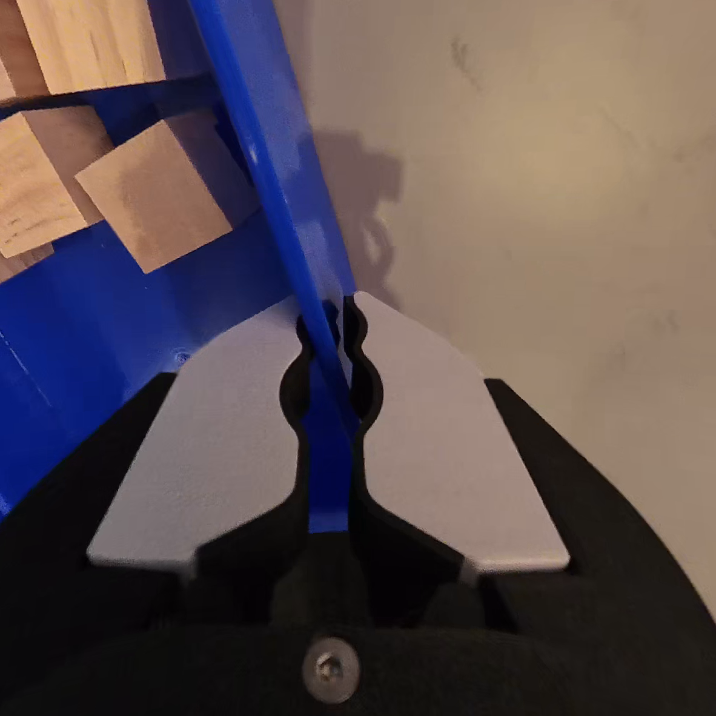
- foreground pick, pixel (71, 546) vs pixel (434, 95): pixel (71, 546)
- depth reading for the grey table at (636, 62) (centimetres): 15.6
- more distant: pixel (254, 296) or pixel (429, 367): pixel (254, 296)
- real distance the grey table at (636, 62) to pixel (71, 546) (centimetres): 19.8
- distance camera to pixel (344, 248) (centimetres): 18.3
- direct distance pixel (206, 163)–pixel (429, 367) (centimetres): 10.7
